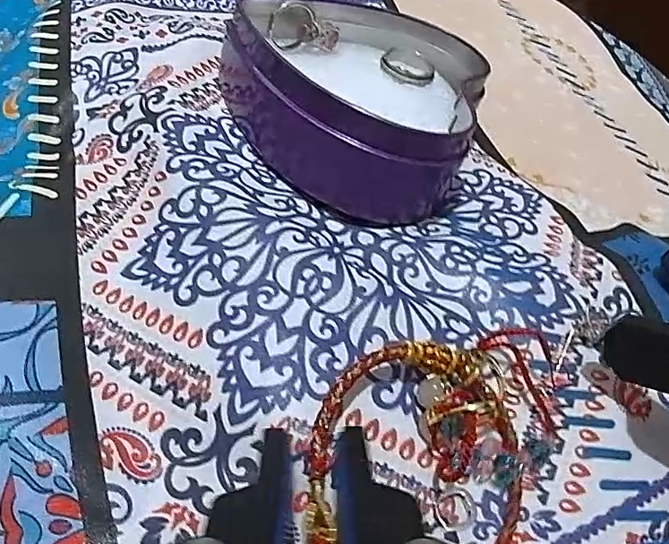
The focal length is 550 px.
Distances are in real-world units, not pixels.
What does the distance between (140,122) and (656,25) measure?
2027mm

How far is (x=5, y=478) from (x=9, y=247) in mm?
69

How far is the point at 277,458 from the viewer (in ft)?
0.34

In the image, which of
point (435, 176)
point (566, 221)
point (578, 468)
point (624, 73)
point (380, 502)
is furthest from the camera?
point (624, 73)

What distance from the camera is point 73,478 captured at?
11.5 centimetres

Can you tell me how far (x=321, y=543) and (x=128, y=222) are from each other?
0.361 feet

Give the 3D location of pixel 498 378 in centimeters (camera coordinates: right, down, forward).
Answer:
(4.5, 2.8, 14.3)

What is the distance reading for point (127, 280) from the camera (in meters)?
0.15

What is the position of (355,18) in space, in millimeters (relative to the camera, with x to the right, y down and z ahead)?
(9, -104, 210)

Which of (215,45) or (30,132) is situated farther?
(215,45)

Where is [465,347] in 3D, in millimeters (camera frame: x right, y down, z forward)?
(36, 20, 147)

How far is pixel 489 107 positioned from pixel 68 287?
0.651 ft

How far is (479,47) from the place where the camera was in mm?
284

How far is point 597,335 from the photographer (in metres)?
0.15

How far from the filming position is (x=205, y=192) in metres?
0.16

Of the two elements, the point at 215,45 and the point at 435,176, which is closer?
the point at 435,176

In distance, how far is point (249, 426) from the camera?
0.13 metres

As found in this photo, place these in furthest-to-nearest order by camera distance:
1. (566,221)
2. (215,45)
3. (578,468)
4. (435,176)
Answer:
(215,45) → (566,221) → (435,176) → (578,468)

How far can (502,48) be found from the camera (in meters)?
0.29

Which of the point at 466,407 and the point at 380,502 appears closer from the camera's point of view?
the point at 380,502

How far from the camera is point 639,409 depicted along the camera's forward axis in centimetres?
13.6

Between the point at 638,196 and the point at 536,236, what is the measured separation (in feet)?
0.31
